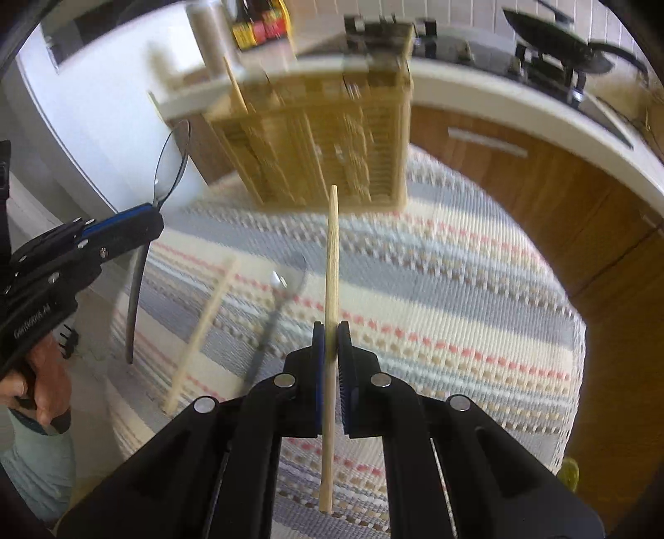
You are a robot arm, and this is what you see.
**Question:** Let me know the depth of point (x=194, y=186).
**Answer:** 635 mm

**Question:** Estimate how far from the lens point (x=399, y=353) is.
**Answer:** 214 mm

**Question:** In terms of distance to the camera, which is greater: point (x=259, y=322) or point (x=428, y=150)?
**Answer:** point (x=428, y=150)

**Question:** Relative to the camera, is point (x=452, y=275) farther off than point (x=271, y=209)?
**Answer:** no

**Question:** Please tell me the depth of point (x=382, y=212) as seen from the camera.
**Answer:** 285 mm

**Question:** need distance point (x=399, y=353) to point (x=271, y=209)
**Answer:** 227 mm

